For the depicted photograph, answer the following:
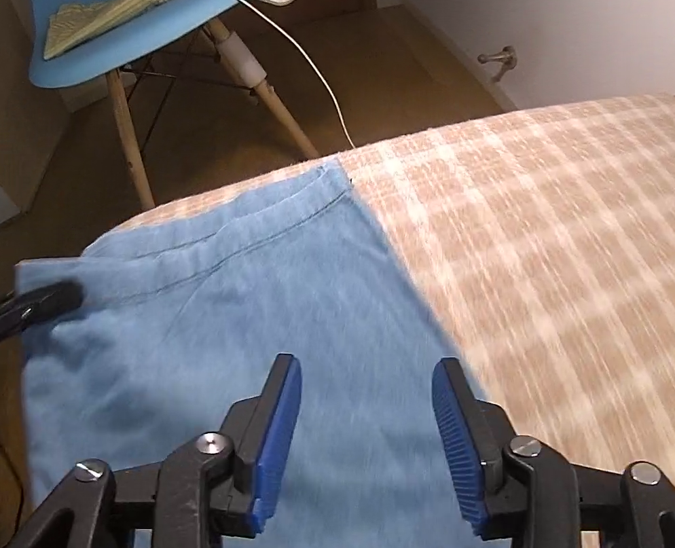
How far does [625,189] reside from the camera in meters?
0.211

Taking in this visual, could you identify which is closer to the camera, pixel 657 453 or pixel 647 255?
pixel 657 453

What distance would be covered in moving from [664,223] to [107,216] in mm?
1090

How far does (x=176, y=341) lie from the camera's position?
0.200 meters

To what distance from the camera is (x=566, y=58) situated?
1.727 ft

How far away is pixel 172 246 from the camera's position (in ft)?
0.770

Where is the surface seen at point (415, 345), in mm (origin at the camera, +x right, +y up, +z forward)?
(34, -32, 183)

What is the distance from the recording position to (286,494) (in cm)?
15.5

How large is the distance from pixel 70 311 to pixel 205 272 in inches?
3.57

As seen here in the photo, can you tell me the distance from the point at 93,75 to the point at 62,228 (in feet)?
2.256

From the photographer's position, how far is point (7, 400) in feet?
2.300

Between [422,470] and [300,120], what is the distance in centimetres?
88.8

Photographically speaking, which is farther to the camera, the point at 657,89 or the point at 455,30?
the point at 455,30

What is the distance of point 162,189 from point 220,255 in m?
0.800

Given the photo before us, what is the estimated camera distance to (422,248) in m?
0.211

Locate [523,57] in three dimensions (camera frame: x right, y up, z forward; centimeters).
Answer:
(33.9, 39.7, 65.4)

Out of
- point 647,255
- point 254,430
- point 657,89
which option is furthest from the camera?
point 657,89

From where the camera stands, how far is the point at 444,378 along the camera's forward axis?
0.326 feet

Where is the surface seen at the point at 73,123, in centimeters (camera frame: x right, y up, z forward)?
(-100.9, 55.1, 130.8)

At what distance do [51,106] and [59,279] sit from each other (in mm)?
1474

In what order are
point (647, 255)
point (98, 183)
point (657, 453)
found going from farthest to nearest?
point (98, 183), point (647, 255), point (657, 453)

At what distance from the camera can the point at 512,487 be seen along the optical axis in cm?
6.7

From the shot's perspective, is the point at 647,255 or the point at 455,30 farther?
the point at 455,30
